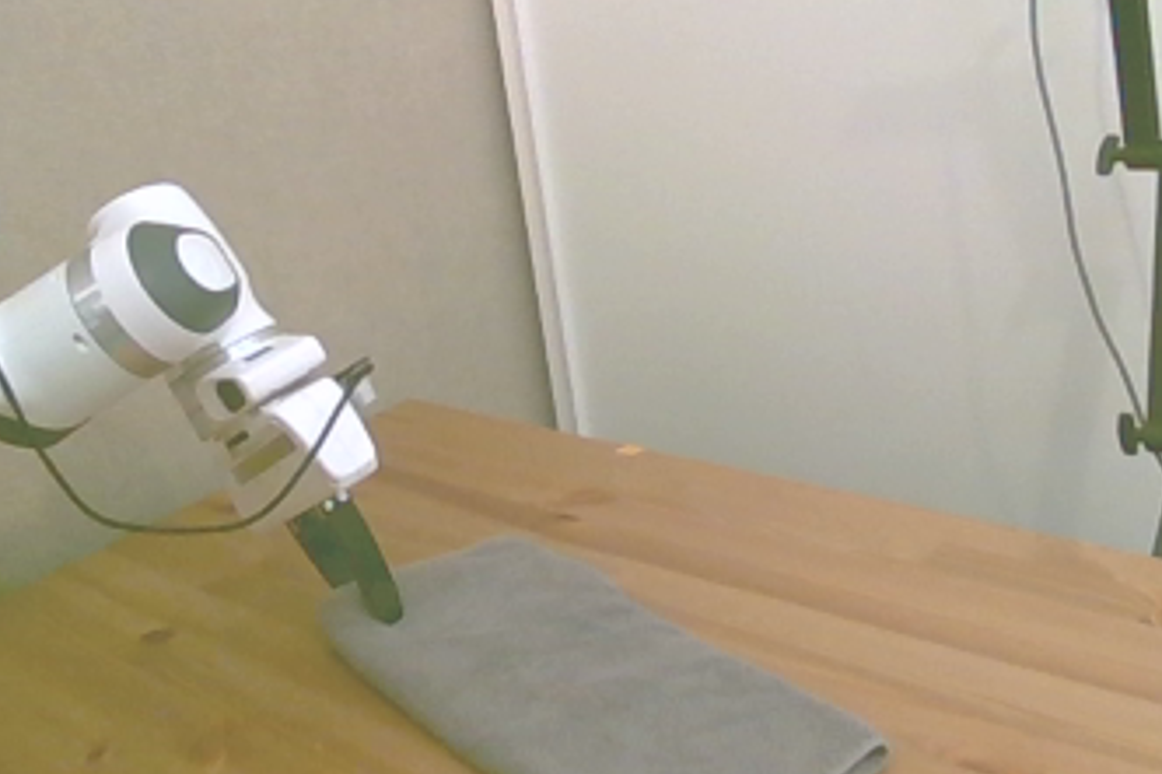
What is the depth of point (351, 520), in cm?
96.2
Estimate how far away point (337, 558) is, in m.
1.014
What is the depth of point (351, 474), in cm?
91.5
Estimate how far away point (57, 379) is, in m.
0.874
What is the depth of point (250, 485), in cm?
102.2
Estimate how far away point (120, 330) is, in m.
0.866
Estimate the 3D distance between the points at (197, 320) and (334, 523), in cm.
17.7
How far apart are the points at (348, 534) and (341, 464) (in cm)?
7.4
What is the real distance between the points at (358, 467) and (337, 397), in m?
0.049
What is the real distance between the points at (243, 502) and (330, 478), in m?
0.172
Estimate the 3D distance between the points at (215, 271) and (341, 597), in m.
0.262
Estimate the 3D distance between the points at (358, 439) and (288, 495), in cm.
9.2
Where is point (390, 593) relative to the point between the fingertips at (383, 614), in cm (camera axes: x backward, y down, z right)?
2.4, -2.1, 0.9
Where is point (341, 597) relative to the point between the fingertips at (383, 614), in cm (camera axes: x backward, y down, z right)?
-1.2, -1.0, -3.2
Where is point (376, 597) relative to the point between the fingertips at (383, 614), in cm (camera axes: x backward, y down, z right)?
3.1, -2.0, 0.0
